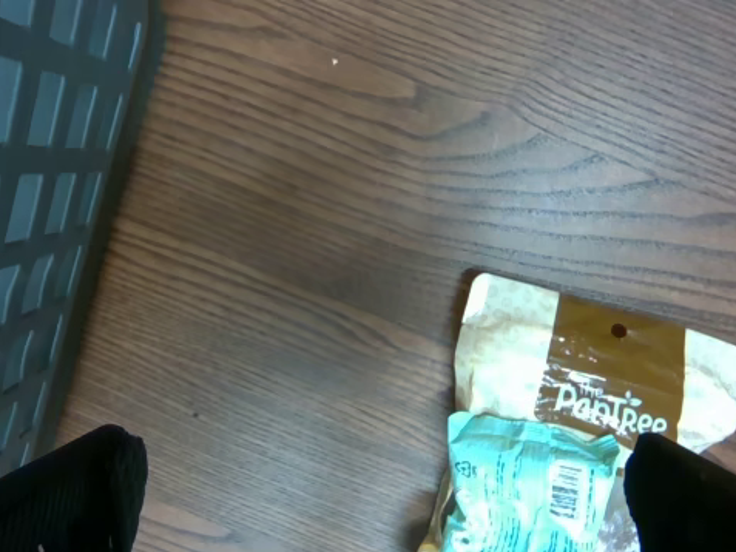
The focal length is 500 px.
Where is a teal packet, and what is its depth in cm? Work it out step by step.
Location: (533, 475)
Edges: (452, 483), (610, 490)
Apparent span = √((610 - 452)² + (490 - 483)²) = 158 px
Real span ≈ 7.4 cm
Depth = focal length × real span / apparent span = 500 × 7.4 / 158 = 23.4 cm
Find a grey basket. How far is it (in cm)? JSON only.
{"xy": [11, 91], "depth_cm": 15.1}
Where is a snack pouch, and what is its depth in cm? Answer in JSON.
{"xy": [580, 364], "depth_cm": 24.3}
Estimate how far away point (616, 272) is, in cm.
26.5
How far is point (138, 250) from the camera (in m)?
0.280
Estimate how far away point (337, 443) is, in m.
0.293
